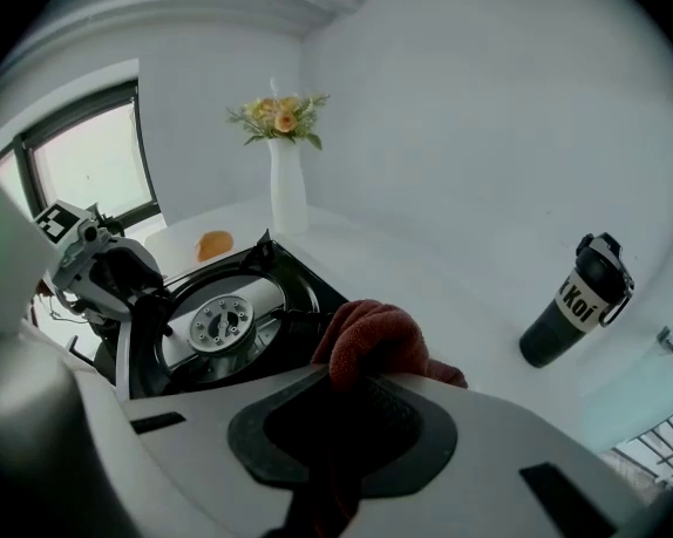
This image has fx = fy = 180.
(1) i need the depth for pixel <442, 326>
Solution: 24.7 centimeters or so.
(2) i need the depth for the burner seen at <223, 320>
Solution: 15.8 centimeters or so.
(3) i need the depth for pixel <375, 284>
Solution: 32.5 centimeters or so.
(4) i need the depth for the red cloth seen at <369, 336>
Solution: 9.5 centimeters or so.
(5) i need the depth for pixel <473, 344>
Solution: 21.6 centimeters or so.
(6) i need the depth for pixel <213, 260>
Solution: 22.3 centimeters or so.
